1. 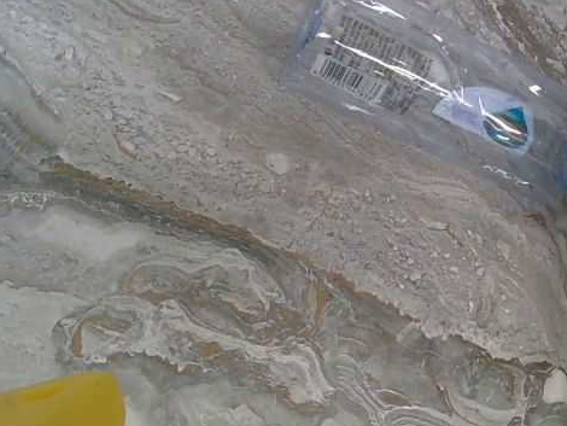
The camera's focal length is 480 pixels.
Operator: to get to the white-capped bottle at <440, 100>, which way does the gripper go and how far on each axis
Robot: Right by 3.6 centimeters, up by 3.1 centimeters, forward by 13.4 centimeters.
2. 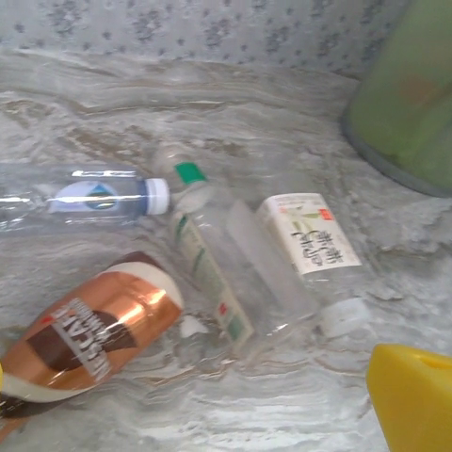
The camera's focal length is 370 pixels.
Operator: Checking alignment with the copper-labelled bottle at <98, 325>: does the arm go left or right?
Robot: Left.
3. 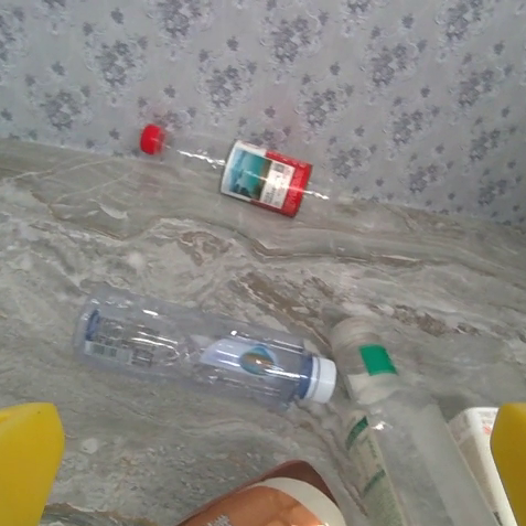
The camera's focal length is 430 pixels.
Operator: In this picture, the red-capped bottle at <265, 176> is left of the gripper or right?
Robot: Left.
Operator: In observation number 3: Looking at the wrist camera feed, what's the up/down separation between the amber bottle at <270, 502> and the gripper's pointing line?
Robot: Down by 13.3 centimeters.
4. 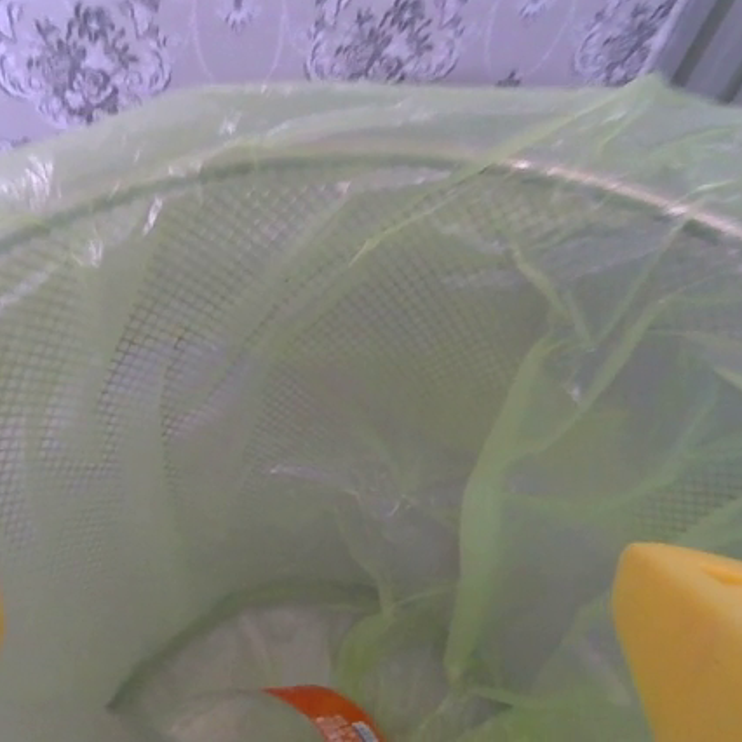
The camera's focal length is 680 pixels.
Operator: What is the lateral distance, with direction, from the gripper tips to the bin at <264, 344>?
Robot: Left by 1.0 centimeters.
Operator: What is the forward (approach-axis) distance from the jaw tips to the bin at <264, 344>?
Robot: 9.2 centimeters.
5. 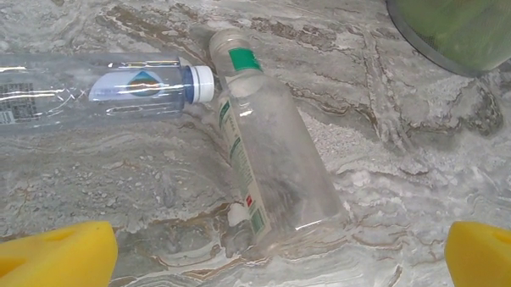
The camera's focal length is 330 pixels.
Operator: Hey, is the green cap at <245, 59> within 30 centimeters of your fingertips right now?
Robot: Yes.
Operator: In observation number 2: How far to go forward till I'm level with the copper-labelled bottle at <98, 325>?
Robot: 9.8 centimeters.
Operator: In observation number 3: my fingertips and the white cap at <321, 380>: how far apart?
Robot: 22.1 centimeters.
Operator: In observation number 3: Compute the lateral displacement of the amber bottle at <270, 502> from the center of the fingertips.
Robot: Left by 0.2 centimeters.
